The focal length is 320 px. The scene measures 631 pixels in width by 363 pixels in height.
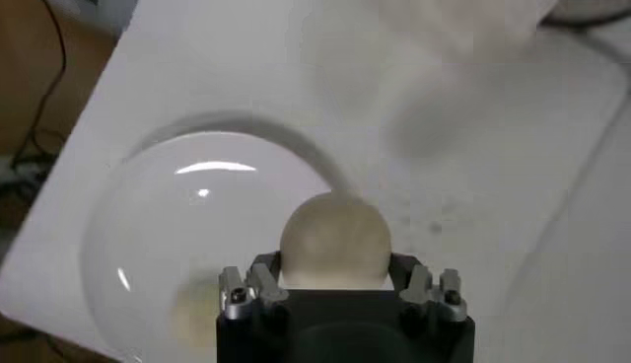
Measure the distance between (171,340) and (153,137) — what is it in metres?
0.253

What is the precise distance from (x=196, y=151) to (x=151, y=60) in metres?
0.116

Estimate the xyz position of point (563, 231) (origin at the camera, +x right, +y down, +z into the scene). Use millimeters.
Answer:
(348, 69, 456)

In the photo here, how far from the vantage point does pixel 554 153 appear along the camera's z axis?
0.440 meters

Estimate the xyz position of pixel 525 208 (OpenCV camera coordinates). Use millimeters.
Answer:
(287, 36, 447)

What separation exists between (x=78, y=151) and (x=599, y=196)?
26.86 inches

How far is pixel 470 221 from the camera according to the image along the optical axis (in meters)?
0.440

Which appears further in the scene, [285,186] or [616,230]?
[616,230]

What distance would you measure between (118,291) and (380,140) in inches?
14.54

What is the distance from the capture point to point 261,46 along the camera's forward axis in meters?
0.378

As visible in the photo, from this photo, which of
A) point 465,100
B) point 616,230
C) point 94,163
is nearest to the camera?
point 94,163

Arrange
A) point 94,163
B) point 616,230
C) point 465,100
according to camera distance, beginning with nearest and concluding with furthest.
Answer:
point 94,163
point 465,100
point 616,230

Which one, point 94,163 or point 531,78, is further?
point 531,78

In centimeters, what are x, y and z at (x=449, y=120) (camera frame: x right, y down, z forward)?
(16.8, -8.0, 41.7)

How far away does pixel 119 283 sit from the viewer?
0.386m

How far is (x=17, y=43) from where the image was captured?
0.961 m

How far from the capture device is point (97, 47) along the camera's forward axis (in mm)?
976

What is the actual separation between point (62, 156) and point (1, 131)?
0.934 meters

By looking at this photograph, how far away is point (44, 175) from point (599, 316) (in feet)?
3.997

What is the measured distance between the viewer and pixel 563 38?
0.420 m

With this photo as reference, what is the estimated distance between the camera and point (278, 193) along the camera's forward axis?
15.58 inches

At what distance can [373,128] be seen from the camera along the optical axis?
16.03 inches

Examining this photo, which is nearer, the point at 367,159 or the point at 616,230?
the point at 367,159
